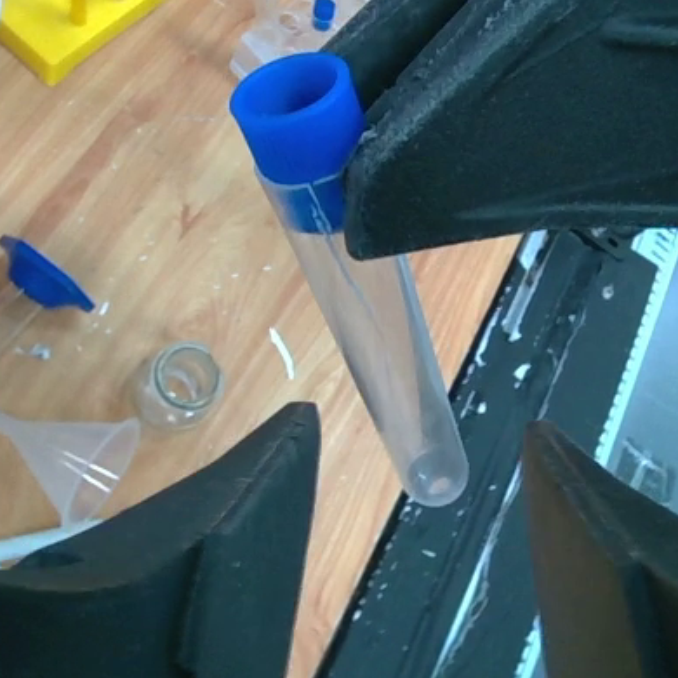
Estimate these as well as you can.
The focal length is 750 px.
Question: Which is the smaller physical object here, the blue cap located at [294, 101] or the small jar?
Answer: the blue cap

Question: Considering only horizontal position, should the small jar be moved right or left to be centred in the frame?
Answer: right

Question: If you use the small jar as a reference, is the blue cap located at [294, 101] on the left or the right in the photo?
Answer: right

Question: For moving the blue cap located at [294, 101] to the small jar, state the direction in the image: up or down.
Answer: down

